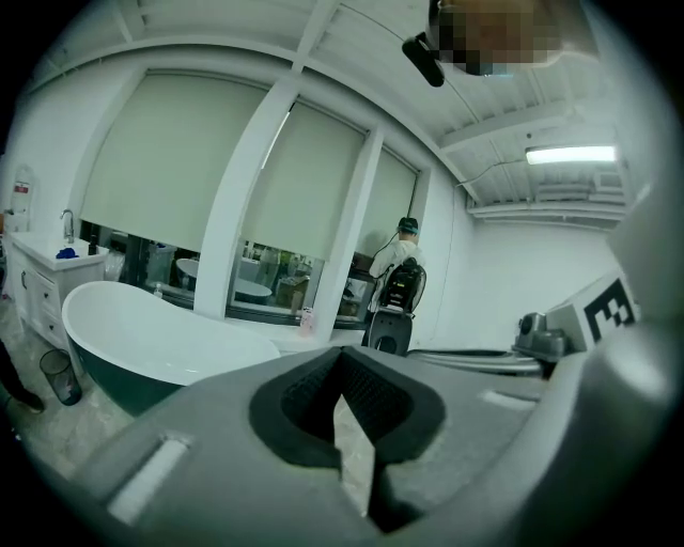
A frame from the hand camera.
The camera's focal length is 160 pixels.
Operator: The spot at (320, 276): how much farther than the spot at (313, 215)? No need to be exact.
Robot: about 0.3 metres
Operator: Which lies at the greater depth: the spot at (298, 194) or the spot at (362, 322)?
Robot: the spot at (362, 322)
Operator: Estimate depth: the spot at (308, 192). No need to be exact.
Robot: about 1.3 metres
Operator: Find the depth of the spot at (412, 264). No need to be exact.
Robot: about 1.1 metres
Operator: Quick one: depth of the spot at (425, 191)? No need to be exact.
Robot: about 1.6 metres
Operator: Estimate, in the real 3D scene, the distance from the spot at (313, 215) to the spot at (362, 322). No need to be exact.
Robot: about 1.3 metres
